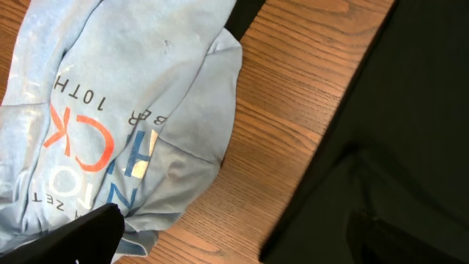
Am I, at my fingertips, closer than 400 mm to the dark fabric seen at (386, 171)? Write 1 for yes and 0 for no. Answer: 1
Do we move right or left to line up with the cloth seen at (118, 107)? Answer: Left
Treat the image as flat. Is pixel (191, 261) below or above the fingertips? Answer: Below
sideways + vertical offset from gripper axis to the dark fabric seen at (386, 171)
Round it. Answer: Right: 15 cm; down: 6 cm
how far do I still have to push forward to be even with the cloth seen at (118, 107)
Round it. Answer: 14 cm
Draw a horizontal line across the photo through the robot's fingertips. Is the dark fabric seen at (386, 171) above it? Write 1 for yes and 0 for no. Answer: 1
